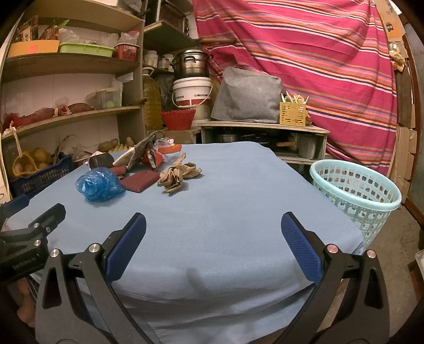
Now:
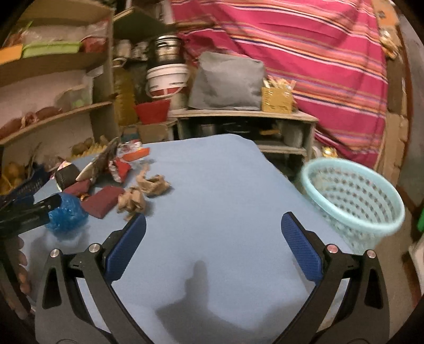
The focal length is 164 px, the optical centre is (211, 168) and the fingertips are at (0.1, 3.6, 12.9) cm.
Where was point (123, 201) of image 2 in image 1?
[164, 176]
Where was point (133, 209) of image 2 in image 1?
[172, 184]
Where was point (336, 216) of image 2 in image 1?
[339, 195]
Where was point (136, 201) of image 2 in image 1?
[176, 175]
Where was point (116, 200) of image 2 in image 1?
[155, 178]
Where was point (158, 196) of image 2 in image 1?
[191, 179]
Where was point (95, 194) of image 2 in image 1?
[131, 176]
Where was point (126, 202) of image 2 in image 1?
[167, 176]
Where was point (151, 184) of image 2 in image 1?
[187, 168]
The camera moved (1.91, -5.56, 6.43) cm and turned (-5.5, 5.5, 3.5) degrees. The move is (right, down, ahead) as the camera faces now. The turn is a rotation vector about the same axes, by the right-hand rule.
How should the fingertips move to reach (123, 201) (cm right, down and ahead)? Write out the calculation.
Same point in image 1: (164, 176)
Lens distortion: too large to triangulate
Depth ≈ 21.4 cm
Right of the camera ≈ -13.1 cm
Down from the camera ≈ 4.9 cm
Offset = (right, down, depth) - fingertips = (-13.1, 4.9, 21.4) - (0.1, 3.6, 12.9) = (-13.2, 1.3, 8.5) cm
Would the fingertips close on that exact spot? no
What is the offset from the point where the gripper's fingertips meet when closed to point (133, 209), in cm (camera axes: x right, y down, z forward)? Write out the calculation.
Same point in image 1: (172, 184)
Lens distortion: too large to triangulate
Depth ≈ 22.3 cm
Right of the camera ≈ -11.8 cm
Down from the camera ≈ 6.3 cm
Offset = (right, down, depth) - fingertips = (-11.8, 6.3, 22.3) - (0.1, 3.6, 12.9) = (-11.9, 2.7, 9.4) cm
Would the fingertips close on that exact spot? no
